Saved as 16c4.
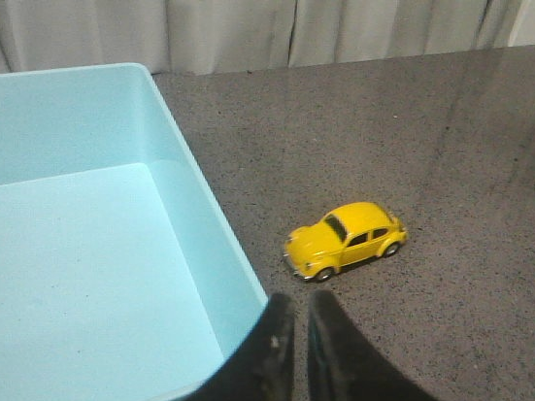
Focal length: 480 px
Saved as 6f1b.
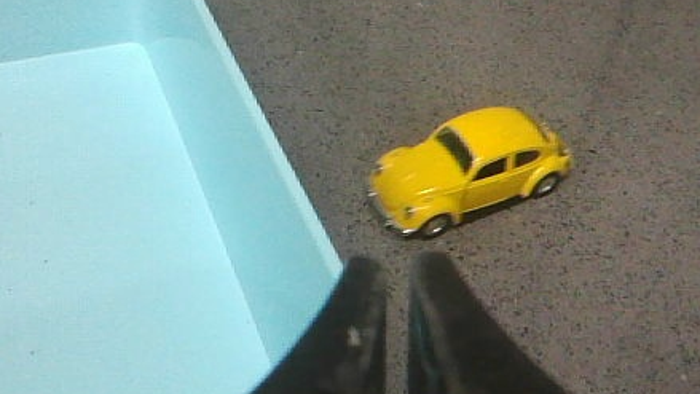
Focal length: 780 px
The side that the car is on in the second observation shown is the right.
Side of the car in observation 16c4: right.
